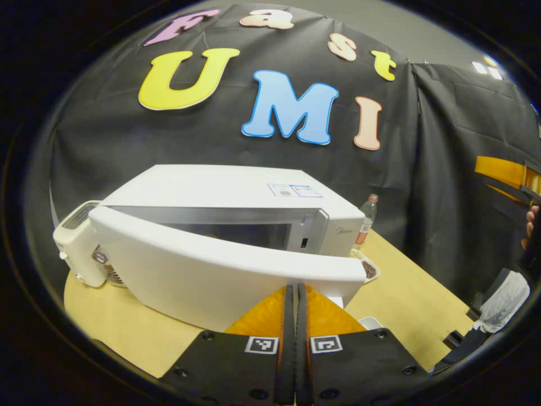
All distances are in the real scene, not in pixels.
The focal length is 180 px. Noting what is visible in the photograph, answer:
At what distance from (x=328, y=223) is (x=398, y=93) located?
1052mm

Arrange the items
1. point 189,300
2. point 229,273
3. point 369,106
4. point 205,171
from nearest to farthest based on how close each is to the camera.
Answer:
point 229,273
point 189,300
point 205,171
point 369,106

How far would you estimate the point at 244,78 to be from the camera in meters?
0.48

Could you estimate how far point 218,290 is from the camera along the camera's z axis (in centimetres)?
14.0

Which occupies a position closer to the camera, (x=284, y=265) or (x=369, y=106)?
(x=284, y=265)

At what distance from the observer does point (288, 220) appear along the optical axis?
0.27 m

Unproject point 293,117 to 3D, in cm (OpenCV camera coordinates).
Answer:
(7.8, -36.6, 60.1)

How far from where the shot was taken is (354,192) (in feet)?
2.53

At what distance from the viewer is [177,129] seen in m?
0.48

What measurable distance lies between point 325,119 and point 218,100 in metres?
0.42

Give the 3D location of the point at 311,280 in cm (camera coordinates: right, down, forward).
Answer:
(3.1, 6.9, 12.6)

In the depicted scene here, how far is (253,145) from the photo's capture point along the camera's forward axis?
600 millimetres

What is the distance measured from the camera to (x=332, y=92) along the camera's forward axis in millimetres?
587

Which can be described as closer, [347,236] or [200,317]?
[200,317]

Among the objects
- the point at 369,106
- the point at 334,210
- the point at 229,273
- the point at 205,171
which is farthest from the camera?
the point at 369,106

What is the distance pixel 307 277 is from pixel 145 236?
14.7 cm

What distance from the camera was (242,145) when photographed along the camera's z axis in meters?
0.59

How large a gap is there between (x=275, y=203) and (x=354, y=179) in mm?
633

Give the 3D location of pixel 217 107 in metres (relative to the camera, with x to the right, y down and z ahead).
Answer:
(-0.187, -0.357, 0.503)

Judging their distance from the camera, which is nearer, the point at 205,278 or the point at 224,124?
the point at 205,278

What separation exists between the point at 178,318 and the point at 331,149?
776mm

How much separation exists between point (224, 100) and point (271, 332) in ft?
2.15

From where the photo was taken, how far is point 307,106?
0.59 metres
